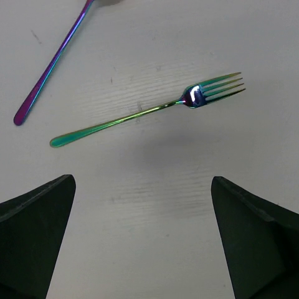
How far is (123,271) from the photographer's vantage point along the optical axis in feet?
0.96

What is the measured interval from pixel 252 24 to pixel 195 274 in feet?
0.92

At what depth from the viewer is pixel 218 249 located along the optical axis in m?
0.28

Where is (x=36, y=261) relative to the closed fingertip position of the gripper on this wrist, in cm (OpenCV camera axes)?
(-4.4, 2.8, -4.8)

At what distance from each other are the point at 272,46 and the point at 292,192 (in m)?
0.15

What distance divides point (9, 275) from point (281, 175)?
0.850 feet

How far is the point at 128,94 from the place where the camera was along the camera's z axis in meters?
0.26

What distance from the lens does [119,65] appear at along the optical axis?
0.832 ft

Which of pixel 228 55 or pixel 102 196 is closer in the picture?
pixel 228 55

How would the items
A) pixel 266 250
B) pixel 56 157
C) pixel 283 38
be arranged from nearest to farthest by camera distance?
pixel 266 250 → pixel 283 38 → pixel 56 157

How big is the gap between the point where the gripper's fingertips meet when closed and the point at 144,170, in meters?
0.12

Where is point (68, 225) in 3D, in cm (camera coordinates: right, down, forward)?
(-9.6, 9.1, 28.7)

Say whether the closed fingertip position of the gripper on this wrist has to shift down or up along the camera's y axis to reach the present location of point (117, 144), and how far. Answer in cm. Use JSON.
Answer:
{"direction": "up", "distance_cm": 2.5}

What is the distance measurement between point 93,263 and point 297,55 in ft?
1.05

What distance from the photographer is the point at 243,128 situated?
0.831ft

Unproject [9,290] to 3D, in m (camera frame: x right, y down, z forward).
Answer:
(-0.049, 0.049, 0.083)

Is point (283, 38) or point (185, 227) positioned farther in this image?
point (185, 227)

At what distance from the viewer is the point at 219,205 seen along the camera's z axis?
13.2 cm

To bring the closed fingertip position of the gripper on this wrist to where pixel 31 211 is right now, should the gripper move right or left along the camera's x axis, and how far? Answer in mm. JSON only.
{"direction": "left", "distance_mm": 43}

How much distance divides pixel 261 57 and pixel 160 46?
102 millimetres

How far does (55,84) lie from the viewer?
26.2 cm

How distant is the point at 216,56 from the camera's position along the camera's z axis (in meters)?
0.24

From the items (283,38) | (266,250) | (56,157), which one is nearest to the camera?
(266,250)

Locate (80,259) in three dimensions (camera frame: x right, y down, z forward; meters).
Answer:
(-0.084, 0.134, 0.294)

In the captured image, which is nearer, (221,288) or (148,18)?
(148,18)

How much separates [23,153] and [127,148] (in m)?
0.12

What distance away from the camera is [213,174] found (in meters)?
0.26
